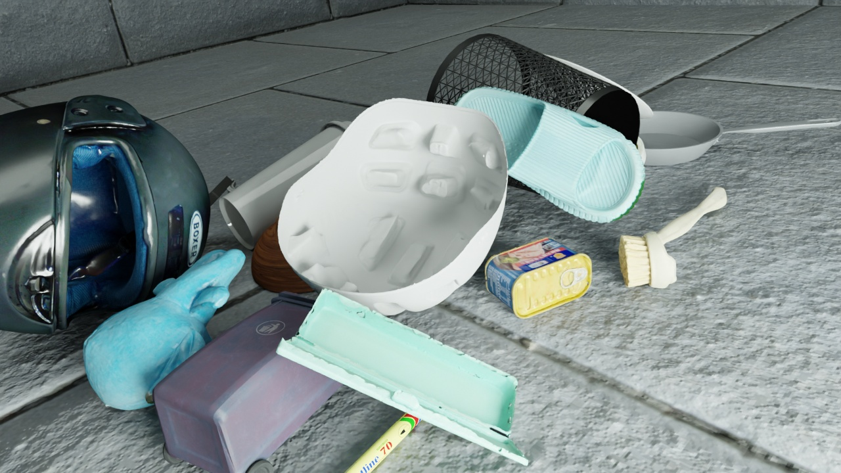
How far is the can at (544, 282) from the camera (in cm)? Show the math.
Edges: (490, 292), (588, 256)
Real size parallel to the image plane: about 11.2 cm
Size in the image = sqrt((588 - 490)^2 + (292 - 256)^2) = 104 px
Focal length: about 600 px
Depth = focal length * real size / size in the image = 600 * 11.2 / 104 = 64.6 cm
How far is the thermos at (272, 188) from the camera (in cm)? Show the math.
Edges: (350, 121), (245, 248)
Real size parallel to the image plane: about 23.8 cm
Size in the image = sqrt((350 - 245)^2 + (248 - 121)^2) = 165 px
Depth = focal length * real size / size in the image = 600 * 23.8 / 165 = 86.5 cm
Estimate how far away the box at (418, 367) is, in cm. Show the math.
Edges: (277, 346), (528, 462)
Real size parallel to the image plane: about 21.2 cm
Size in the image = sqrt((528 - 277)^2 + (462 - 346)^2) = 277 px
Depth = focal length * real size / size in the image = 600 * 21.2 / 277 = 45.9 cm
